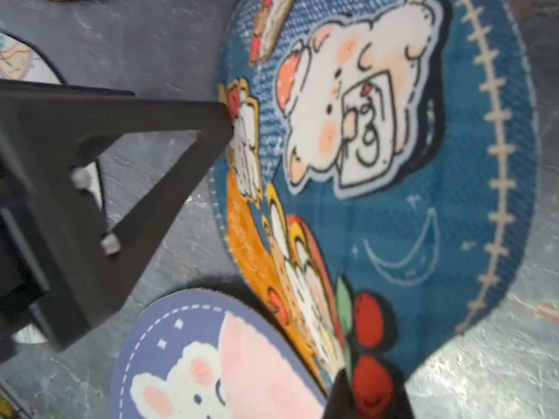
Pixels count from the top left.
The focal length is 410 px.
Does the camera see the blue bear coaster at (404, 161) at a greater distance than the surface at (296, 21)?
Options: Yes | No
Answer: No
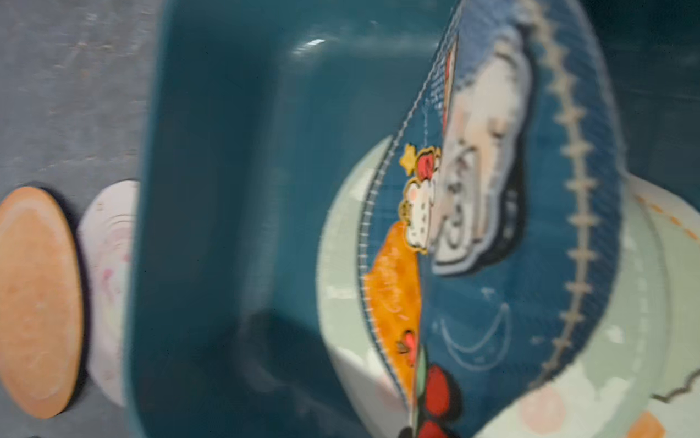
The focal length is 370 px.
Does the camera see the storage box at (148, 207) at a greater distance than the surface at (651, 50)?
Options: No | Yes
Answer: Yes
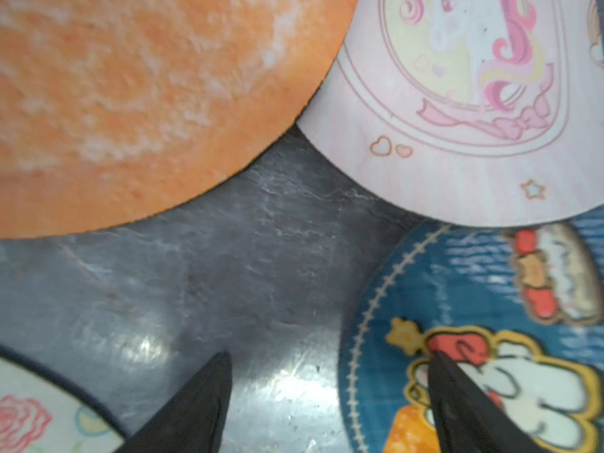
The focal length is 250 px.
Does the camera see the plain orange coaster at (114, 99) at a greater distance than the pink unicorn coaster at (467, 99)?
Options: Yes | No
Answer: No
